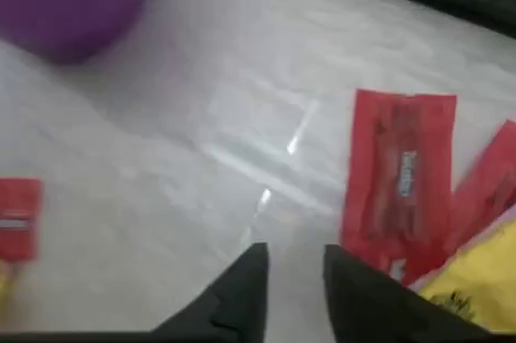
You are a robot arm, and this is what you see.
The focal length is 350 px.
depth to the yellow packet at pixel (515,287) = 165 mm
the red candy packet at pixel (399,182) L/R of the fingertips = right
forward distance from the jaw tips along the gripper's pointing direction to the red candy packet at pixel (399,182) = 83 mm
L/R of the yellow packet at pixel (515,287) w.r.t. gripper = right
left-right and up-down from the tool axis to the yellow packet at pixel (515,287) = right 107 mm, down 41 mm
